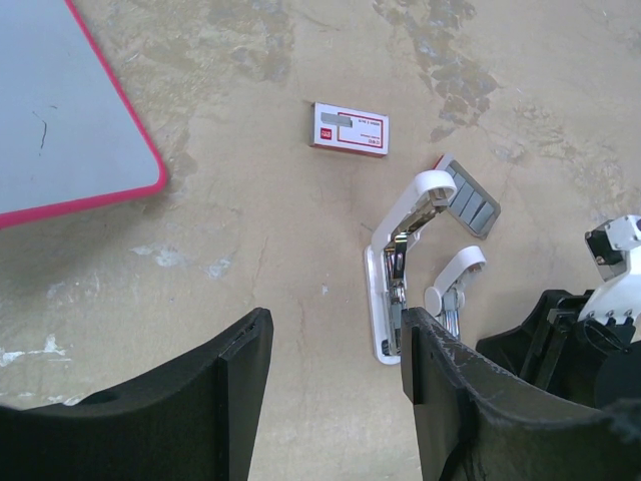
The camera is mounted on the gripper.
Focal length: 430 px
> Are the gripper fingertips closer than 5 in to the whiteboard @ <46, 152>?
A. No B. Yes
A
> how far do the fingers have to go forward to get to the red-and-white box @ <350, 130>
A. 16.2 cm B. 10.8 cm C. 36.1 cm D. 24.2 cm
D
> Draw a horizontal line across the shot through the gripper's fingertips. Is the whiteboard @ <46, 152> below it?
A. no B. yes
A
